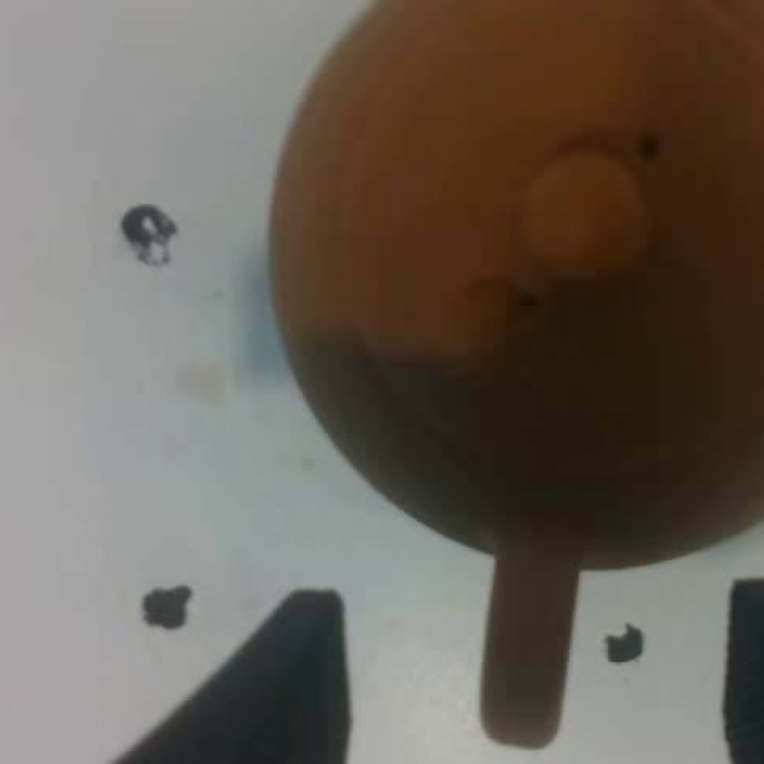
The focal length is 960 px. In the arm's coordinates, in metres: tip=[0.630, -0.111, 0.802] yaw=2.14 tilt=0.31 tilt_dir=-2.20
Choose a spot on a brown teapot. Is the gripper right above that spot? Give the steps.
Brown teapot: at (597, 271)
Spot straight below the gripper: (528, 626)
Error right in the image ≈ 0.008 m
Error up in the image ≈ 0.045 m
Image right, in the arm's axes = (cos(yaw), sin(yaw)) = (cos(2.14), sin(2.14)) = (-0.539, 0.842)
Image up, in the arm's axes = (-sin(yaw), cos(yaw)) = (-0.842, -0.539)
Move = error right * image right + error up * image up = 0.008 * (-0.539, 0.842) + 0.045 * (-0.842, -0.539) = (-0.042, -0.018) m
Target = tip + move = (0.630, -0.111) + (-0.042, -0.018) = (0.588, -0.129) m
Distance to move = sqrt((-0.042)^2 + (-0.018)^2) = 0.046 m
Lined up (within 0.02 m)? 0.046 >= 0.02, so no
